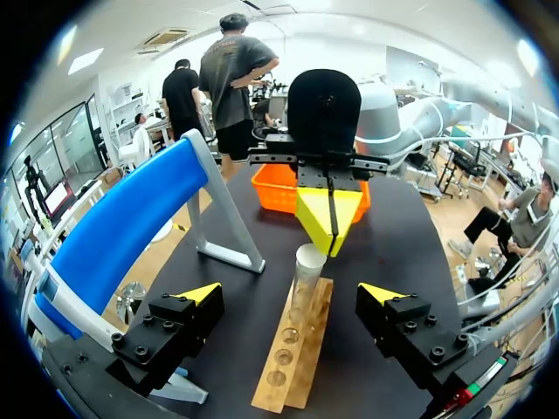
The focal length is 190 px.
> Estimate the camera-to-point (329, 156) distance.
Point (329, 156) appears at a camera distance of 158mm.
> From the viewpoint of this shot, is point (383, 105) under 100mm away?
Nope
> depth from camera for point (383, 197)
Point (383, 197) lies at roughly 545mm from the camera.
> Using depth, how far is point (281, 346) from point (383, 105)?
Point (281, 346) and point (383, 105) are 346mm apart.
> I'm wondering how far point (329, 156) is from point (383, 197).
The straight-line distance between point (383, 197) and point (329, 156) is 471mm.
